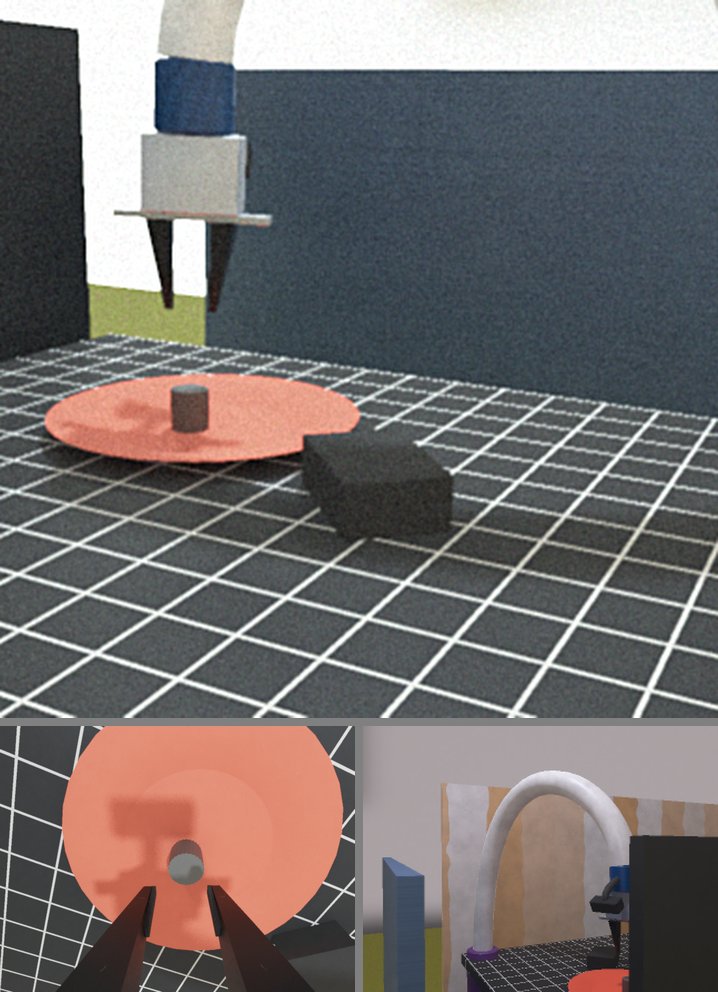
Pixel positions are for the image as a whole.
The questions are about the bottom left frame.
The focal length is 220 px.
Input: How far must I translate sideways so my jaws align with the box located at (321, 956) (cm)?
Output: From here, 13.5 centimetres right.
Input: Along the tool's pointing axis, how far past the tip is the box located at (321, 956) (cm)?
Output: 5.3 centimetres or so.
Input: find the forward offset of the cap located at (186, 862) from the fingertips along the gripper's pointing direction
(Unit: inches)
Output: 2.2 inches along the approach axis.
